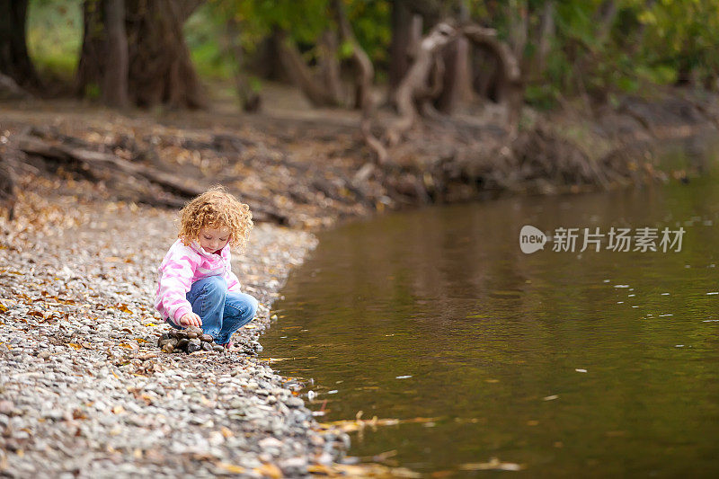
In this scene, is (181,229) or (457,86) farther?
(457,86)

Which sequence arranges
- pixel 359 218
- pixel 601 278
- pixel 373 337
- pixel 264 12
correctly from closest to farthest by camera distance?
pixel 373 337
pixel 601 278
pixel 359 218
pixel 264 12

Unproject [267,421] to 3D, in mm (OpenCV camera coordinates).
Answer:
(-533, 1050, 5484)

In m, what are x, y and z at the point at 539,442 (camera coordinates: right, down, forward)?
(0.97, 1.09, 5.08)

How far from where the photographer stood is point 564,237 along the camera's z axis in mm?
13148

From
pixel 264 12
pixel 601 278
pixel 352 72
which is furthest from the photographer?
pixel 352 72

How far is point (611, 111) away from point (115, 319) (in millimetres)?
17865

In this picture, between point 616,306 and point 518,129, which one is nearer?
point 616,306

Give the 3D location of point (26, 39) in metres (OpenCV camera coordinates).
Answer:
(-7.99, -4.81, 22.75)

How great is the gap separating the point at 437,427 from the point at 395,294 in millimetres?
4274

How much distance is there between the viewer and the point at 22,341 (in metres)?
6.55

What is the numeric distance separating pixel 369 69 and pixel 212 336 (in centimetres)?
1590

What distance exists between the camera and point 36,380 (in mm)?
5613

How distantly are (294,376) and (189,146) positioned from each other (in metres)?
11.6

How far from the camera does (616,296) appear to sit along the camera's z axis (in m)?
8.99

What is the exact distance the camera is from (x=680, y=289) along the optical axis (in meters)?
9.10

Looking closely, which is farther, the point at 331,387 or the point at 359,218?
the point at 359,218

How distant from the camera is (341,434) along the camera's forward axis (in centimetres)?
534

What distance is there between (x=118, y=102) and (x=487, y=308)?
46.1 ft

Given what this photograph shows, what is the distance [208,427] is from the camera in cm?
529

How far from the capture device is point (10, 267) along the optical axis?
29.7 ft

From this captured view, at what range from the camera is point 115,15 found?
66.6ft

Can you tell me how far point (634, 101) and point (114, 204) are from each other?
70.0 feet
